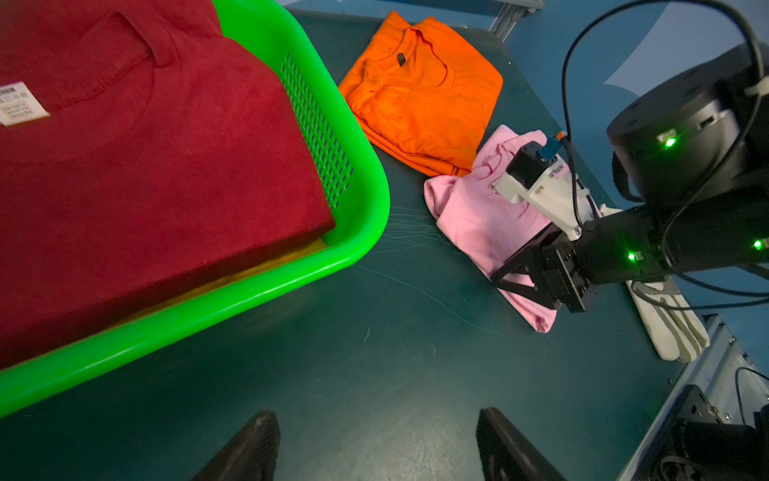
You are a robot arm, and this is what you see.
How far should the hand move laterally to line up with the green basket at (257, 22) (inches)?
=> left by 4.3 in
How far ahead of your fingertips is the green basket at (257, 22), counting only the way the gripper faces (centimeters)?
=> roughly 23.7 cm
